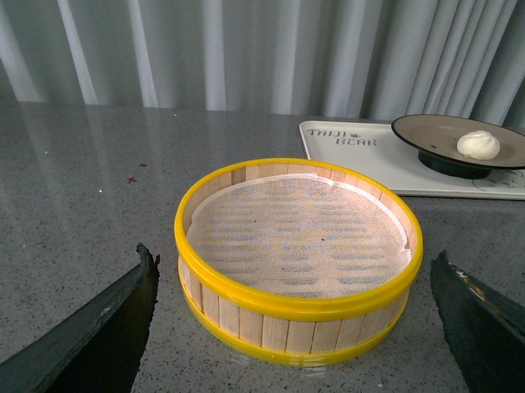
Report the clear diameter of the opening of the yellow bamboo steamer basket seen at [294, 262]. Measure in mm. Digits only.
213

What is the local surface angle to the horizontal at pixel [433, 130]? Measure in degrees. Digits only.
23

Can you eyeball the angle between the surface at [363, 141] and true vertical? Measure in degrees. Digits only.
89

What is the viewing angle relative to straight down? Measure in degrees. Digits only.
58

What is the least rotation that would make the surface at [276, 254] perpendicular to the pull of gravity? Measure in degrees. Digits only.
1

